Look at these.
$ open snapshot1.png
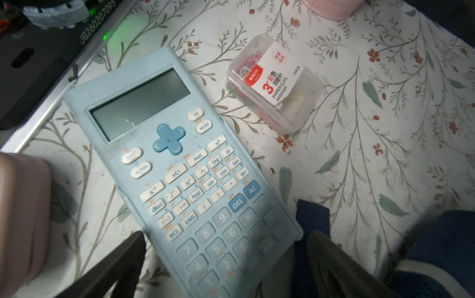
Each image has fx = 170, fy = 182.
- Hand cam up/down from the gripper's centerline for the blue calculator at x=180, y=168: Up
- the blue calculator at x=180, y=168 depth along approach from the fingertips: 2.6 cm
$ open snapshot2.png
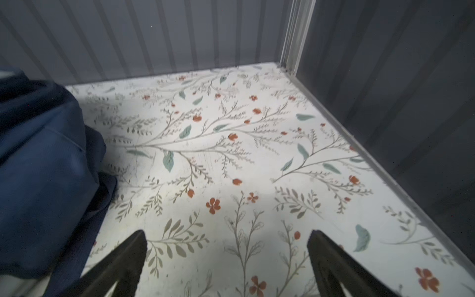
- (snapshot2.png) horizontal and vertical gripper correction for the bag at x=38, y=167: Left by 14.6 cm and up by 1.4 cm
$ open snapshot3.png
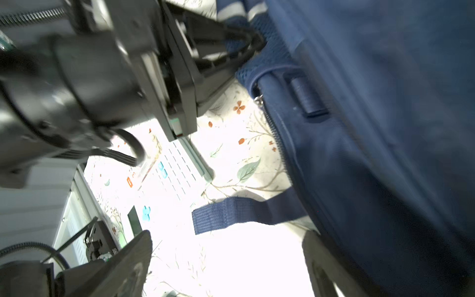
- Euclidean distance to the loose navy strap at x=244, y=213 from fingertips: 5.6 cm
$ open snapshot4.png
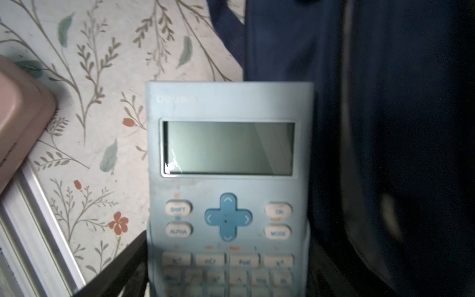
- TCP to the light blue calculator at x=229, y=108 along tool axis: 1.4 cm
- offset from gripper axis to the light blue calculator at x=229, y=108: Right by 0.1 cm and up by 6.7 cm
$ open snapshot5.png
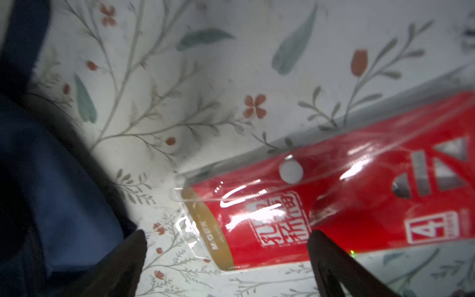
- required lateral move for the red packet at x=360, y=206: Right
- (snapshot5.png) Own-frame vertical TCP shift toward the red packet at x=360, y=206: Up
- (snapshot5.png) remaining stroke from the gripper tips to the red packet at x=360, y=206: 0.7 cm
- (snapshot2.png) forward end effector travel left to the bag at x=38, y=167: 4.8 cm
